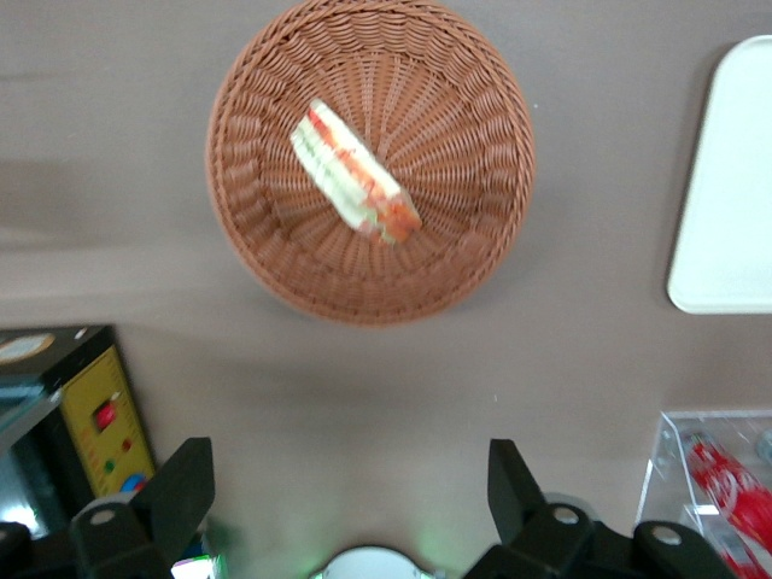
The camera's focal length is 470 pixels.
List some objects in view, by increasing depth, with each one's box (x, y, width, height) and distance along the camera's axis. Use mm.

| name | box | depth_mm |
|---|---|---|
| wrapped sandwich | [291, 99, 131, 145] | 360 |
| brown wicker basket | [206, 0, 328, 326] | 434 |
| black and yellow machine | [0, 326, 154, 210] | 459 |
| red soda bottle | [684, 432, 88, 120] | 471 |
| white plastic tray | [668, 35, 104, 279] | 491 |
| clear plastic container | [637, 410, 135, 164] | 603 |

